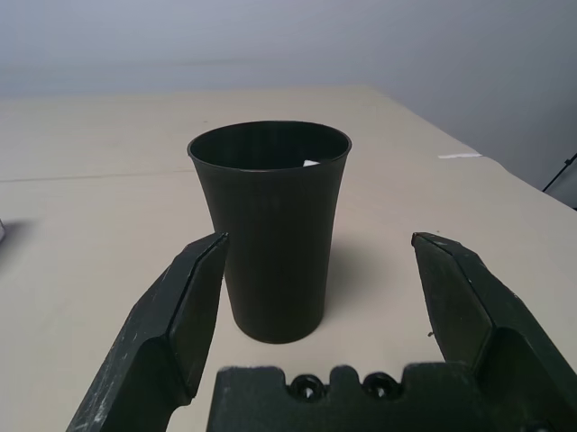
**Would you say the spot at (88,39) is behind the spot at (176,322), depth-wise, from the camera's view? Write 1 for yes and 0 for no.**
1

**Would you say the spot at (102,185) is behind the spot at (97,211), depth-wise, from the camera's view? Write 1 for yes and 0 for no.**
1

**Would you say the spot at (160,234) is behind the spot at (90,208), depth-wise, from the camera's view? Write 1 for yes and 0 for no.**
0

